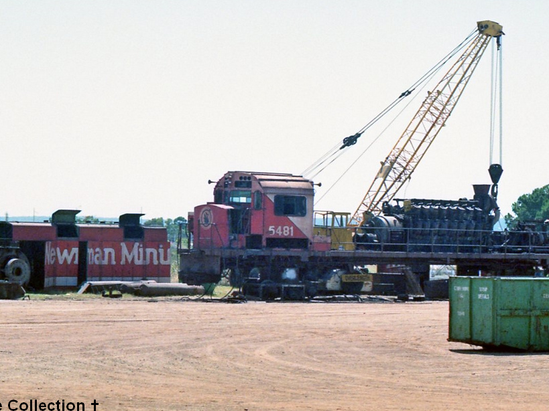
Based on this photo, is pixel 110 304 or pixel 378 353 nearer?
pixel 378 353

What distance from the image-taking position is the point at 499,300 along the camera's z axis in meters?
20.9

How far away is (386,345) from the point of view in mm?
21961

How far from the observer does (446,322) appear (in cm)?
2788

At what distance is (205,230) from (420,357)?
18993 mm

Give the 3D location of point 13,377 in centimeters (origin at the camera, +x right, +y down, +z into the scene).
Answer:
(-410, 271, 1556)

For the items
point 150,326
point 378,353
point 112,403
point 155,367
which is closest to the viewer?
point 112,403

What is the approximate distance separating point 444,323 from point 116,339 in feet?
33.7

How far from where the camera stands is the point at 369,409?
13499mm

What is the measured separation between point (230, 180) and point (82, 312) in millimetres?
12022

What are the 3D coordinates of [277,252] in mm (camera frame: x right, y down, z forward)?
(128, 1785, 37198)

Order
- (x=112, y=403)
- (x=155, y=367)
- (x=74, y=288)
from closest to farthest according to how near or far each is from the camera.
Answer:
(x=112, y=403) → (x=155, y=367) → (x=74, y=288)

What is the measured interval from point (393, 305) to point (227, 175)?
8361 mm

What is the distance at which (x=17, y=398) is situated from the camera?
44.6 feet

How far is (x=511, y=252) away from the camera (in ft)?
144

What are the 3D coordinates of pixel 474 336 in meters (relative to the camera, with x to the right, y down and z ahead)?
(4.36, 2.85, 21.36)

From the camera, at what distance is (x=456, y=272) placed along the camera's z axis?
4351cm

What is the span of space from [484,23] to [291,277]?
79.1ft

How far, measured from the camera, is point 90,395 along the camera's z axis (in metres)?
14.1

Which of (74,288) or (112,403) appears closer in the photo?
(112,403)

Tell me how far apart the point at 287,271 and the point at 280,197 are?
285 centimetres

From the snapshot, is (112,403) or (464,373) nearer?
(112,403)

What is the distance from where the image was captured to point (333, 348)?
2113cm
